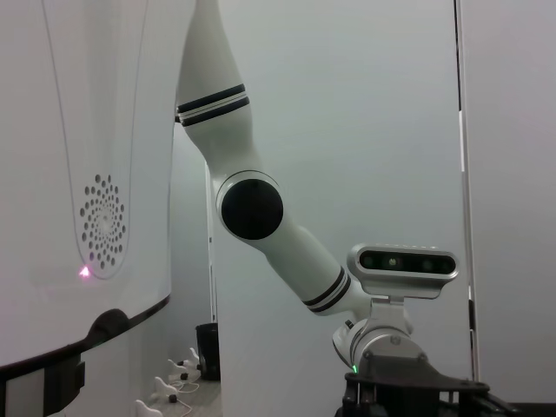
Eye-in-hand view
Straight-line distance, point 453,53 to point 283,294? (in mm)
The direct distance between point 453,53 and point 283,294 works out to 423 millimeters.

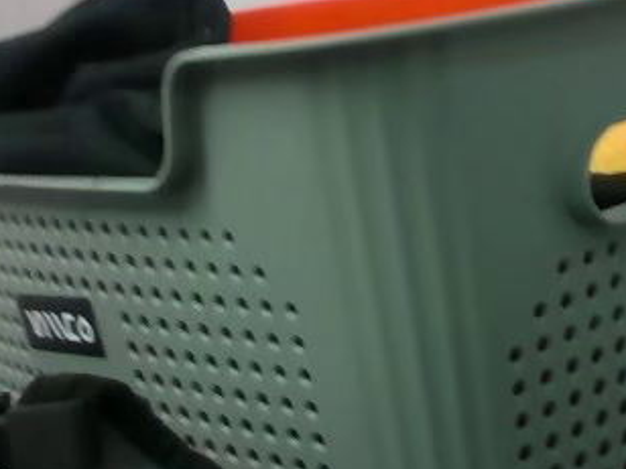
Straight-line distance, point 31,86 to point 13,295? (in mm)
The direct distance between point 31,86 and point 13,295 works out to 85 millimeters.

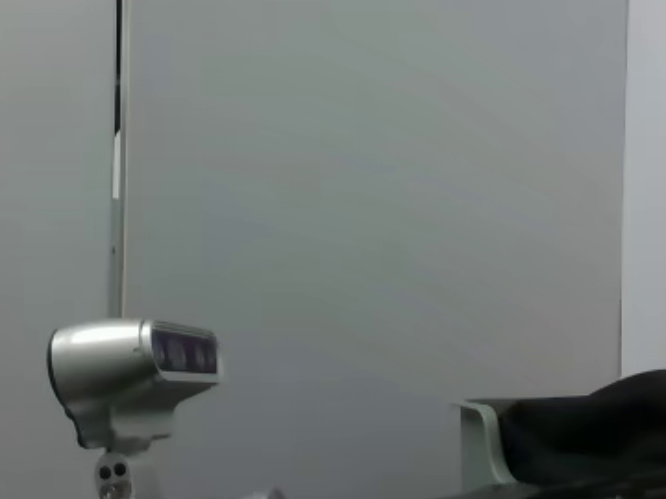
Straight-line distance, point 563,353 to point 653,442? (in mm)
The direct distance between point 563,353 and point 653,442 works out to 306 millimeters.

